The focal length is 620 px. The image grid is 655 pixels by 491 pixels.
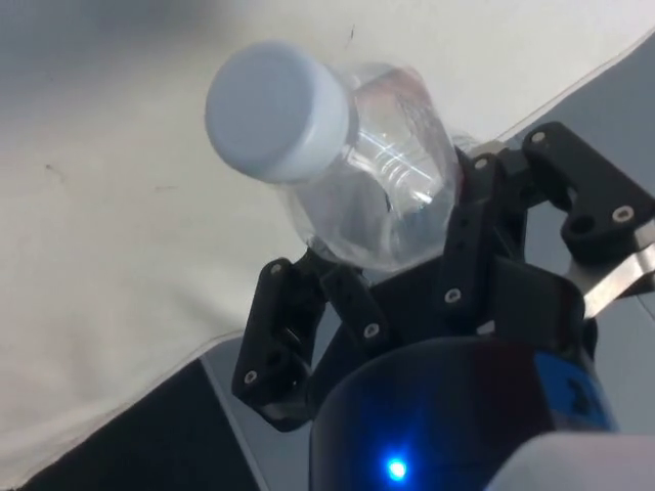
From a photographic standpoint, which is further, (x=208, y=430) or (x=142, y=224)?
(x=208, y=430)

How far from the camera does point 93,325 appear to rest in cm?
46.9

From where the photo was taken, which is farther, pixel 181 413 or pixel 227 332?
pixel 181 413

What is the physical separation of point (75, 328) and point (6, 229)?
0.511ft

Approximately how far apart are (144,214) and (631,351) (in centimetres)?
83.7

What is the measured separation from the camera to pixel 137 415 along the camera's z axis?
44.30 inches

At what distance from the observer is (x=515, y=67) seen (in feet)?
1.476

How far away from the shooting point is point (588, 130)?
1.078 metres

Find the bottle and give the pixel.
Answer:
(379, 205)

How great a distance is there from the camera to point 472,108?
0.476 m

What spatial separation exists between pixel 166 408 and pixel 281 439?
239 mm

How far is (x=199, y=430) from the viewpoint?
122.9cm

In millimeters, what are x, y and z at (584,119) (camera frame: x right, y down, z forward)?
(441, -238, 1084)

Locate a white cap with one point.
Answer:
(273,114)

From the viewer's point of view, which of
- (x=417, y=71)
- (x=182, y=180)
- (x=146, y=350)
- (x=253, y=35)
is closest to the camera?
(x=253, y=35)

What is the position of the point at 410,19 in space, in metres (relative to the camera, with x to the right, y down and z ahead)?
(0.044, -0.128, 0.338)

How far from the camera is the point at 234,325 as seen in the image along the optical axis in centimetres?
60.7

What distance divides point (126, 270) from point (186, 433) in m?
0.856

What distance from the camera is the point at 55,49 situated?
0.240 metres
